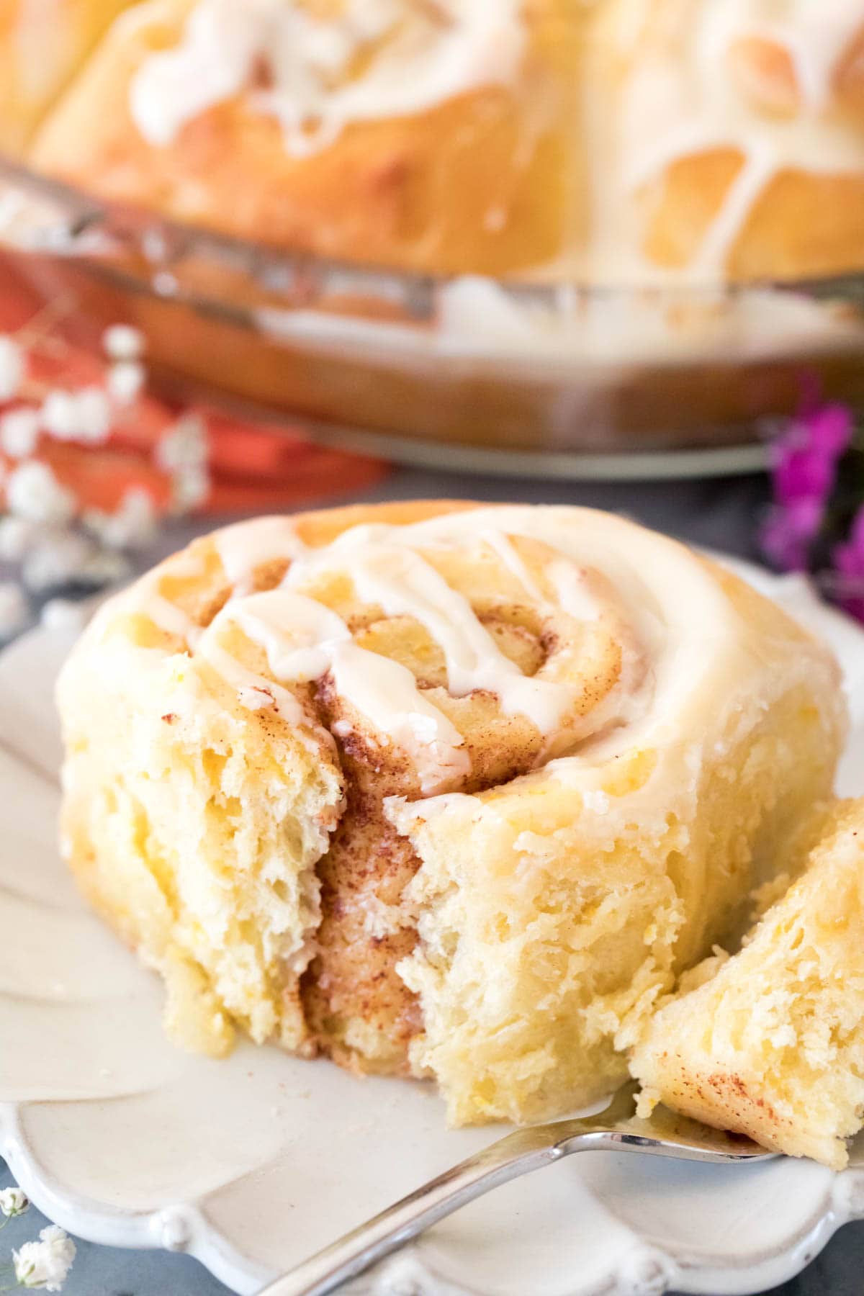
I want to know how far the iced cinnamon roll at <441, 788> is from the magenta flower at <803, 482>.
13 centimeters.
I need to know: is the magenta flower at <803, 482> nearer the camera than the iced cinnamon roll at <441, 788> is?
No.
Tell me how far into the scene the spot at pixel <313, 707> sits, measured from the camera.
26 centimeters.
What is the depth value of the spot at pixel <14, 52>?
38 centimeters.
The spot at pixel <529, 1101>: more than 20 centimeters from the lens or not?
Yes.
